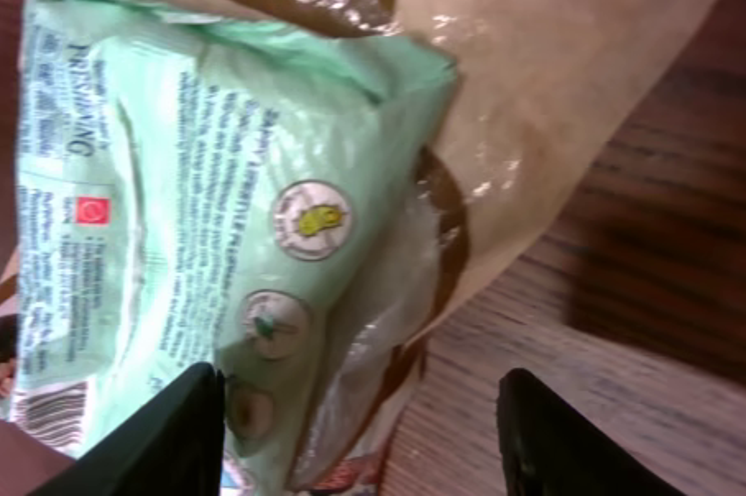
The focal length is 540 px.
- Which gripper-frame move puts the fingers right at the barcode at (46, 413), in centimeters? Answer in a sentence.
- The move is 7.2 cm left, 2.1 cm down and 1.4 cm forward.
